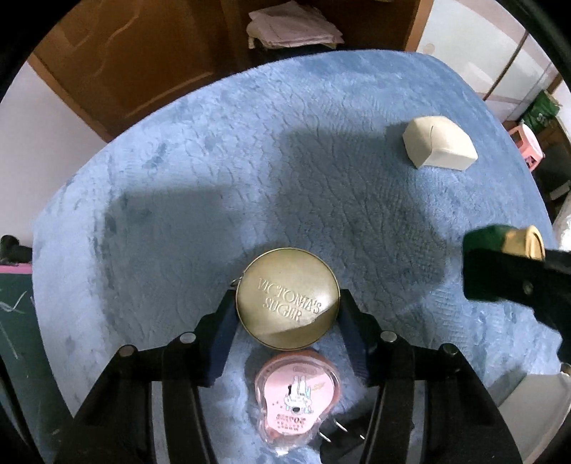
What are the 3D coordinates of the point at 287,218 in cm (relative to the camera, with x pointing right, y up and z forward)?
(0.1, 1.2, 13.2)

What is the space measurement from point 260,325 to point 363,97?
7.43 inches

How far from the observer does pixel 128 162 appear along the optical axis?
0.500 feet

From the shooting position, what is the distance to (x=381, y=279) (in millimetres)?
121

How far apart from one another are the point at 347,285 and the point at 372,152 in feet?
0.307

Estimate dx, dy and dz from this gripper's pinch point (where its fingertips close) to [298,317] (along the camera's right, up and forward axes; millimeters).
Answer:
(6, -3, -31)

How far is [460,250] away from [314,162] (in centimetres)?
12.2

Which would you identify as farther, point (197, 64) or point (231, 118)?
point (197, 64)

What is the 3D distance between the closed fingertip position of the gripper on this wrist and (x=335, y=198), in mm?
68

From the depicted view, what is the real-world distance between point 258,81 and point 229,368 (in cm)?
22.9

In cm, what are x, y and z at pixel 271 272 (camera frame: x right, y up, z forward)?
(-0.7, -1.6, 10.4)

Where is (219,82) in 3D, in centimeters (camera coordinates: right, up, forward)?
(-6.4, 15.1, 16.6)

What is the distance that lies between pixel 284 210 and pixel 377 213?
0.058 meters

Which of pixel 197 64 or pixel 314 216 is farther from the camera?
pixel 197 64

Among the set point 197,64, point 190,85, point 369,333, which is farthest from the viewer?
point 190,85

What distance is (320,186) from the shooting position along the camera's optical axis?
0.136 meters

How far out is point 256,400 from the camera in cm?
10.8

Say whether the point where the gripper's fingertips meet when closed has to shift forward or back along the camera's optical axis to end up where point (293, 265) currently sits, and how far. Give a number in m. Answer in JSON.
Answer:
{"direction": "back", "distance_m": 0.023}

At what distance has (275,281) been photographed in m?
0.103

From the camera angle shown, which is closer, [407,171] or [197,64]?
[407,171]

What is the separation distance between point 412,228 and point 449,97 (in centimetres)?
18.0

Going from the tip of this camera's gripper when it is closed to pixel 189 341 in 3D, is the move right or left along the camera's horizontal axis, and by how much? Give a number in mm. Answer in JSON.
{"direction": "left", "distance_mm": 35}

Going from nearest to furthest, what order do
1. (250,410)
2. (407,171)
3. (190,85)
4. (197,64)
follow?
1. (250,410)
2. (407,171)
3. (197,64)
4. (190,85)

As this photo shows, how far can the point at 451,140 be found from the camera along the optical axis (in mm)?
117

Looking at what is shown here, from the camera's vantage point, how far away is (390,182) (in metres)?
0.134

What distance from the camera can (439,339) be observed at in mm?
109

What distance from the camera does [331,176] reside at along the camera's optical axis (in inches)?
5.39
